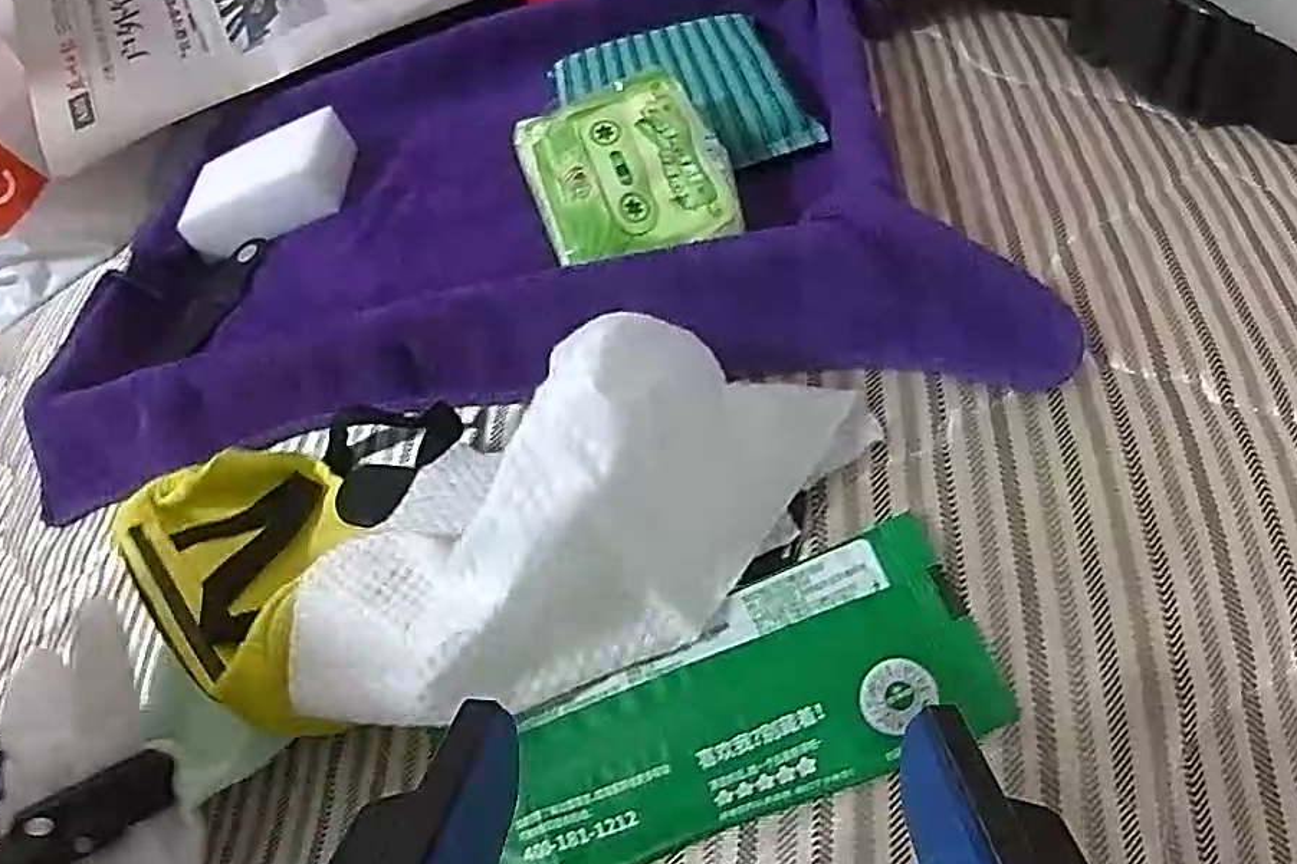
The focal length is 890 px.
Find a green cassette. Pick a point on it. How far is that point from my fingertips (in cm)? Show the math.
Where the fingertips would meet: pixel (717, 738), depth ≈ 12.9 cm
Green cassette: pixel (629, 181), depth ≈ 25.9 cm
Ahead = object depth - fingertip depth = 25.9 - 12.9 = 13.0 cm
Right of the fingertips ≈ -2.6 cm
Down from the fingertips ≈ -13.3 cm
Straight-line distance = sqrt(ahead^2 + right^2 + down^2) = sqrt(13.0^2 + (-2.6)^2 + (-13.3)^2) = 18.8 cm
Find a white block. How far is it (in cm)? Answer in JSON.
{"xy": [269, 181], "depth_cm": 34.4}
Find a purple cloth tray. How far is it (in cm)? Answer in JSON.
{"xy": [434, 325], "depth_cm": 24.8}
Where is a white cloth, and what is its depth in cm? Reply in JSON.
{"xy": [607, 555], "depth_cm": 19.1}
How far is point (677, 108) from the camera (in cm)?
26.6
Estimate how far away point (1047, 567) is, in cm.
19.4
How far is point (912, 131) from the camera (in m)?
0.299
